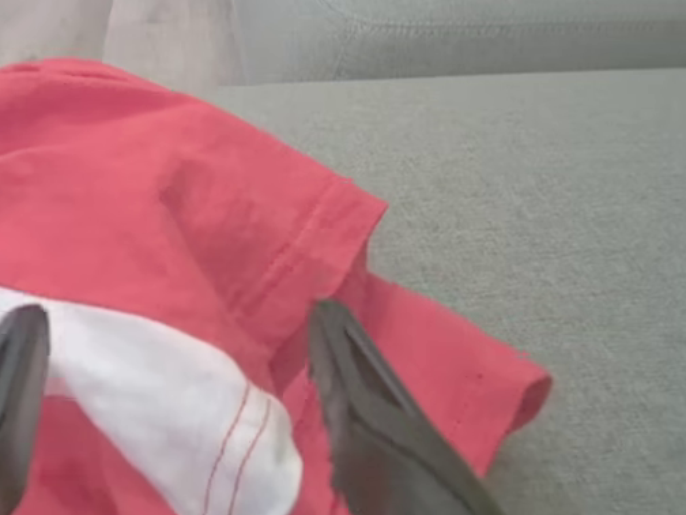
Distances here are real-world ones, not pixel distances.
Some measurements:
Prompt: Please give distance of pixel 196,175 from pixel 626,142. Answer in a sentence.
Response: Pixel 196,175 and pixel 626,142 sit about 24.7 cm from each other.

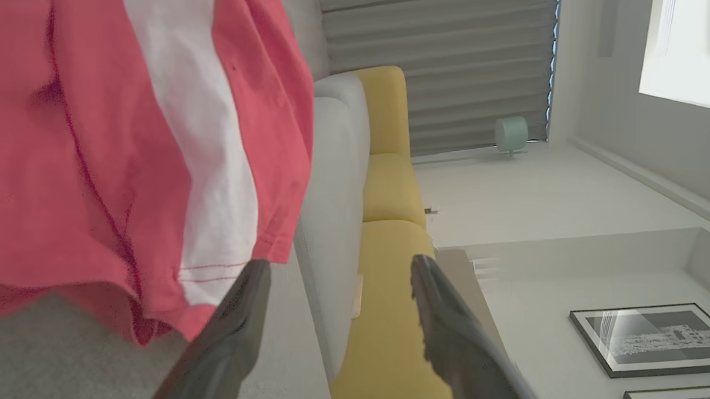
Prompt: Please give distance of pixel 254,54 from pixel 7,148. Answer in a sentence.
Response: Pixel 254,54 and pixel 7,148 sit about 11.4 cm from each other.

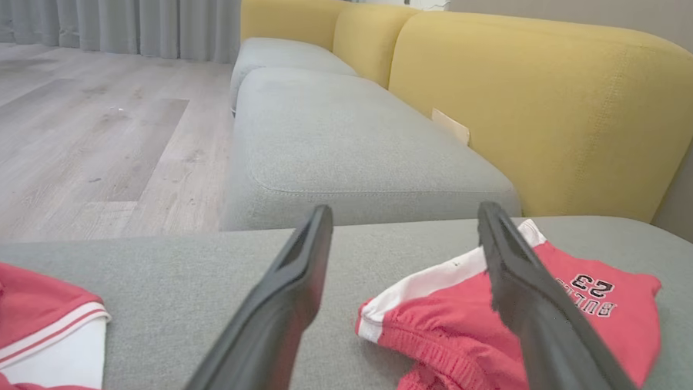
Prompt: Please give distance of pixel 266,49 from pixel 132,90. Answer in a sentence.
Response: Pixel 266,49 and pixel 132,90 sit about 83.3 cm from each other.

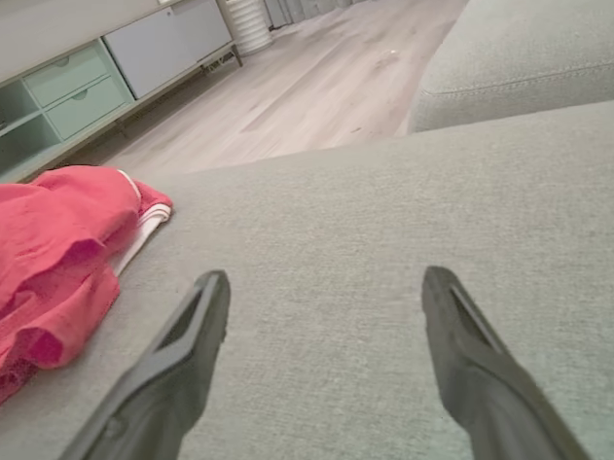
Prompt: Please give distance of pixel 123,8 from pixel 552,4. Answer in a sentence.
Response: Pixel 123,8 and pixel 552,4 sit about 276.9 cm from each other.

